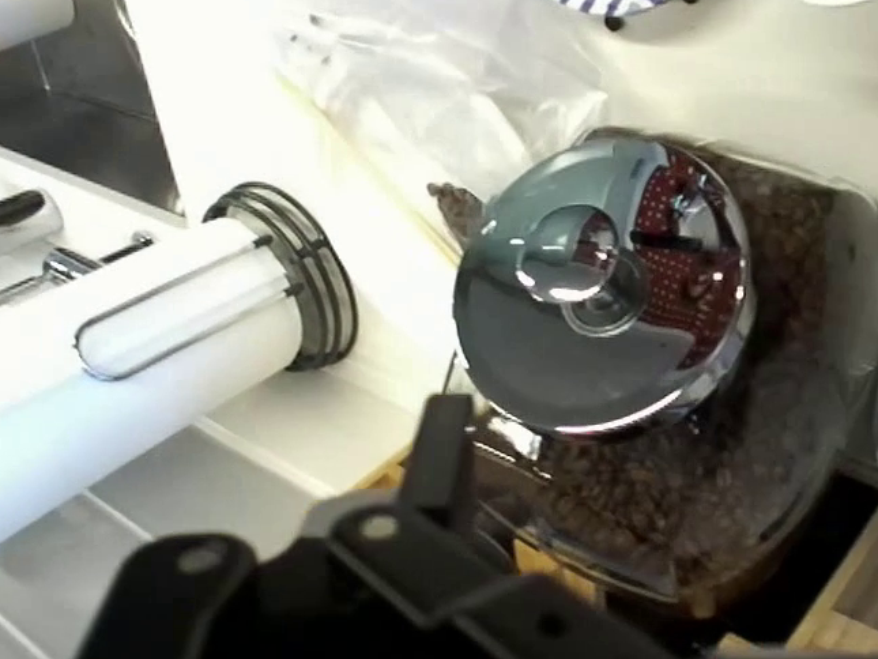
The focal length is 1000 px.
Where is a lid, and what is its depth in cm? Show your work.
Pixel: (600, 296)
Opposite edges: (455, 317), (749, 253)
Apparent size = sqrt((749 - 455)^2 + (317 - 253)^2) = 301 px
Actual size ≈ 12.2 cm
Distance from the camera = focal length * actual size / apparent size = 1000 * 12.2 / 301 = 40.5 cm
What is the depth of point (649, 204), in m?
0.395
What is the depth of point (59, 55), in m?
1.298
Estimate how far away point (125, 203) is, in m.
1.016
